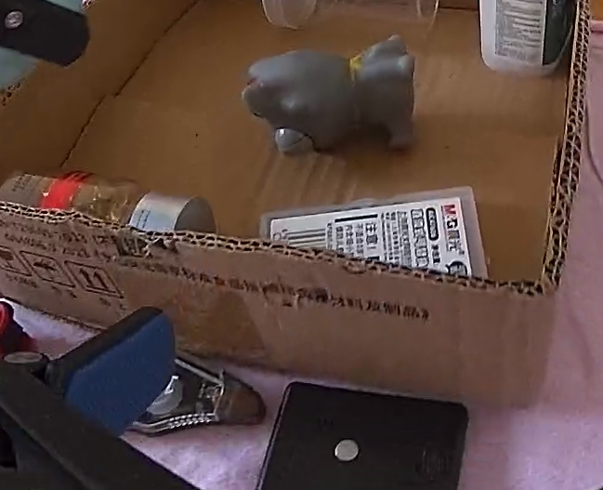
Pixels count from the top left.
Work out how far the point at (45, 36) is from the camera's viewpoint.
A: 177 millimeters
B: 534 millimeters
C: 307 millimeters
A
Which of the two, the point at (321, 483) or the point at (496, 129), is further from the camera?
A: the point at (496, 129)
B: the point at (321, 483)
A
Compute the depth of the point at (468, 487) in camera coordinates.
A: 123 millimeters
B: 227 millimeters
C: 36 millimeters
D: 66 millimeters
B
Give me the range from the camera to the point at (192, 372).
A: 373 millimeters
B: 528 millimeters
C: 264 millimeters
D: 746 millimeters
C
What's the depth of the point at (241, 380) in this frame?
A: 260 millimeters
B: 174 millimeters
A
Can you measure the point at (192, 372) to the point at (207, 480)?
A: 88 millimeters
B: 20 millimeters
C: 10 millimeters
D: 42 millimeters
D
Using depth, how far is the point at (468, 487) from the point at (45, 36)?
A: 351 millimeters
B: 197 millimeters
B
